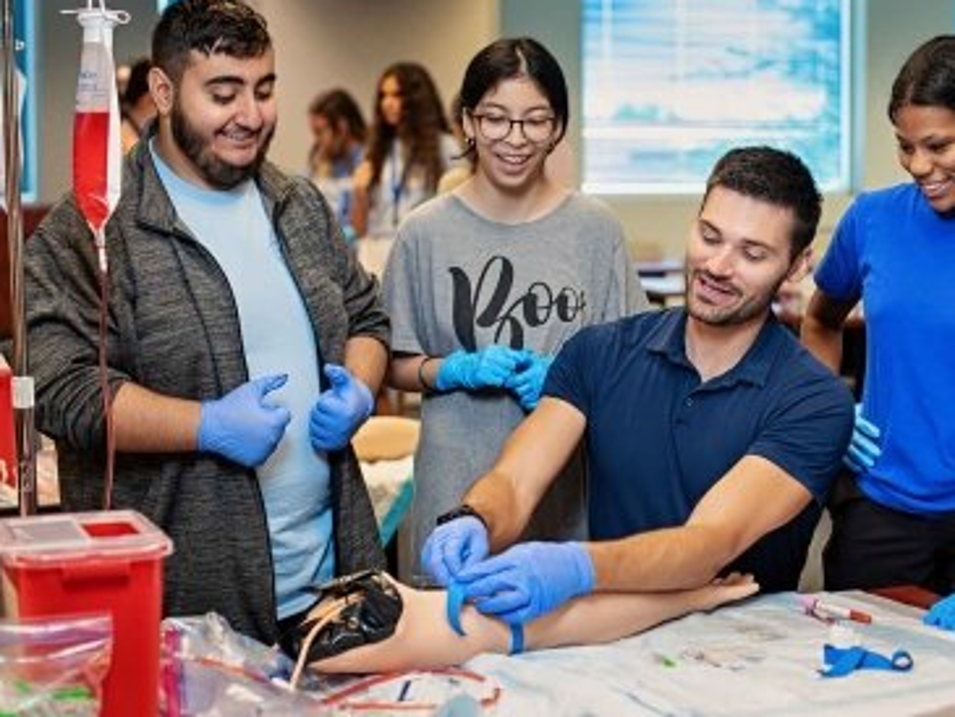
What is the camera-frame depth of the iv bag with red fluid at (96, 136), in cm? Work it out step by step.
Opposite edges: (103, 10), (93, 232)
Physical size across the view ≈ 21.9 cm
Apparent size = √((103 - 93)² + (232 - 10)²) = 222 px
Focal length ≈ 1650 px
Distance = focal length · physical size / apparent size = 1650 · 21.9 / 222 = 162.8 cm
